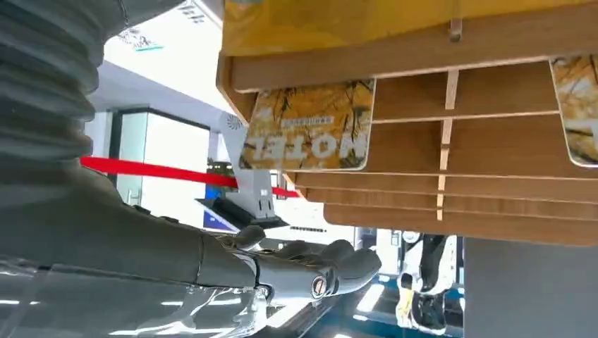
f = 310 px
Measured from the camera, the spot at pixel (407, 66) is 111mm away.
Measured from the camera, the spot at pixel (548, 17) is 94mm away.
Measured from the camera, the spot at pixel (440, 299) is 1944mm away.
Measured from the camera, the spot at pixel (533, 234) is 200mm away.
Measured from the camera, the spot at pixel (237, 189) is 1479mm away.
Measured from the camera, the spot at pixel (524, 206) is 187mm away.
